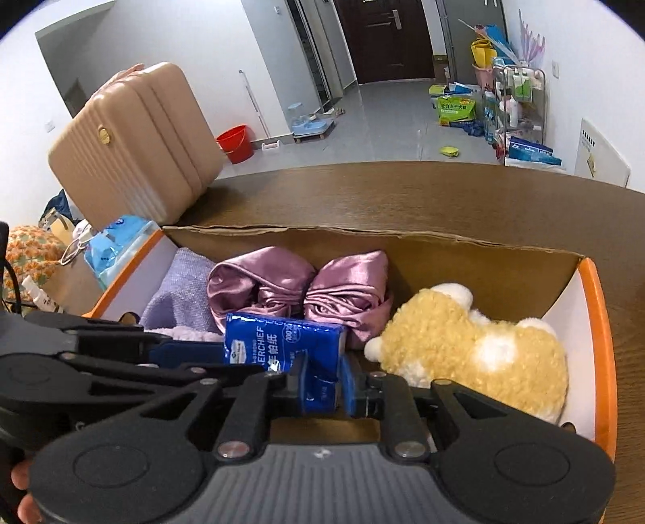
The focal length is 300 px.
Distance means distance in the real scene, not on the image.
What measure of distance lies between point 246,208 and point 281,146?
2.52 metres

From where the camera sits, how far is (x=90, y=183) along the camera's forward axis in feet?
1.15

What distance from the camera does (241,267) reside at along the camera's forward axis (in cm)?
18.4

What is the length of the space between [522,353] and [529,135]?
5.934ft

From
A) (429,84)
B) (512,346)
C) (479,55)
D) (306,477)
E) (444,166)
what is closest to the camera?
(306,477)

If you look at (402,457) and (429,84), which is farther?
(429,84)

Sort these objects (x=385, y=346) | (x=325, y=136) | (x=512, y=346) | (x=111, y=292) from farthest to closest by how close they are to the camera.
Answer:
(x=325, y=136) > (x=111, y=292) > (x=385, y=346) > (x=512, y=346)

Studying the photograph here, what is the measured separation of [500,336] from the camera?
11.3 cm

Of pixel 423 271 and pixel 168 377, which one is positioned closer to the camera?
pixel 168 377

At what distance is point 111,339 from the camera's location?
0.14 metres

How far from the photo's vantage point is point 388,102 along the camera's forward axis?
275.6 cm

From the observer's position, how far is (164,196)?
34.3 cm

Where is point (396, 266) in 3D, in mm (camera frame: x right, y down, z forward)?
(42, -14, 170)

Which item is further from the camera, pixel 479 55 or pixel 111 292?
pixel 479 55

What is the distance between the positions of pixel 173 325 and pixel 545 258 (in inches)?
10.03

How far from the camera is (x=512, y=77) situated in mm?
1009

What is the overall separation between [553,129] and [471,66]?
128.7 centimetres

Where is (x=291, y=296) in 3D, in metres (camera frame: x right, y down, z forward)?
(-0.020, 0.003, 0.188)

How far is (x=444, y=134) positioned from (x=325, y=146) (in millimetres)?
967

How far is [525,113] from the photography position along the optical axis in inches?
45.48

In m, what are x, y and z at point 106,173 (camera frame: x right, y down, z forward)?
(-0.312, -0.170, 0.321)

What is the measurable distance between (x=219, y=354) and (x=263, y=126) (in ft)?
9.22

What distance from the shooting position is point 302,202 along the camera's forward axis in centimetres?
33.5
